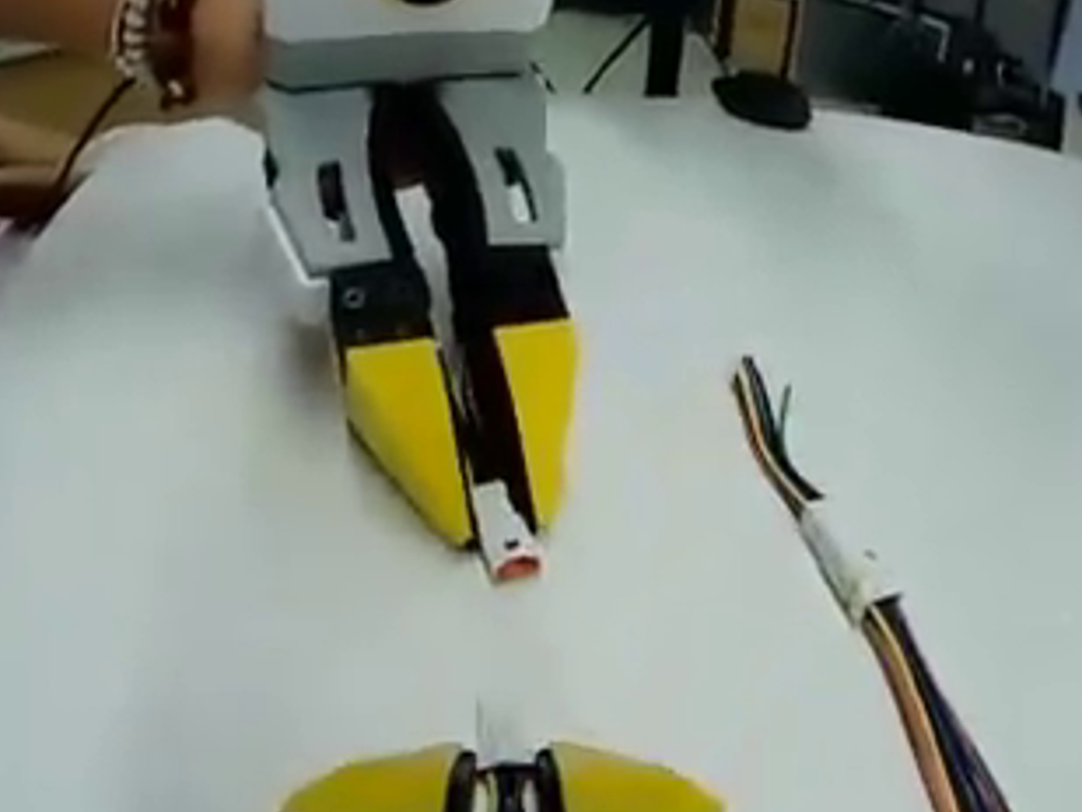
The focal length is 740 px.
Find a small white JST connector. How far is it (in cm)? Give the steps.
Pixel: (505, 540)
Edge pixels: (476, 485), (521, 576)
Size in the image = √((521 − 476)² + (576 − 485)²) = 102 px
Actual size ≈ 2.3 cm
Distance = focal length × actual size ÷ size in the image = 740 × 2.3 ÷ 102 = 16.7 cm
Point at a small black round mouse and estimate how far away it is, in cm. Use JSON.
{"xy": [761, 99], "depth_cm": 49.6}
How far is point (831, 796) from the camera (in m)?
0.117
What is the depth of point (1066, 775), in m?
0.111
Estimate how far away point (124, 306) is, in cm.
25.8
